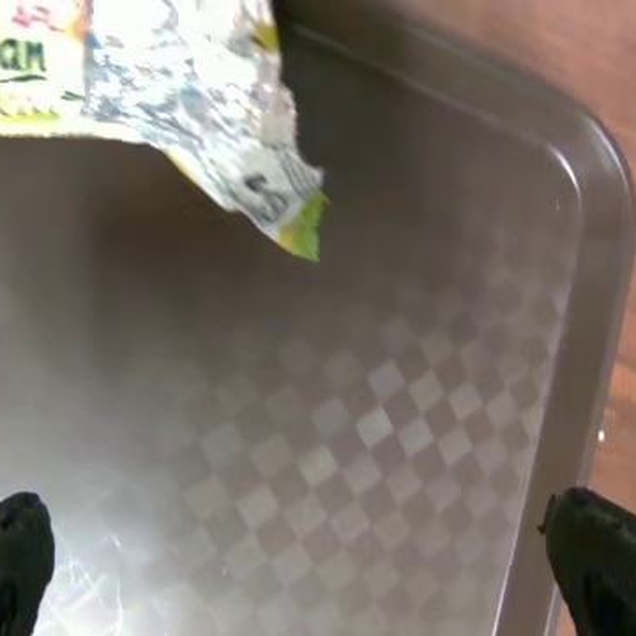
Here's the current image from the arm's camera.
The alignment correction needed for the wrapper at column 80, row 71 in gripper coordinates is 6.5 centimeters left and 6.3 centimeters up.
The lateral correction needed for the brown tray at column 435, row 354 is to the right.
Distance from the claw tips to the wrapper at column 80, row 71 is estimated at 14.8 centimeters.
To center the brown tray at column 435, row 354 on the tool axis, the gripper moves 5.4 centimeters right and 3.6 centimeters down.
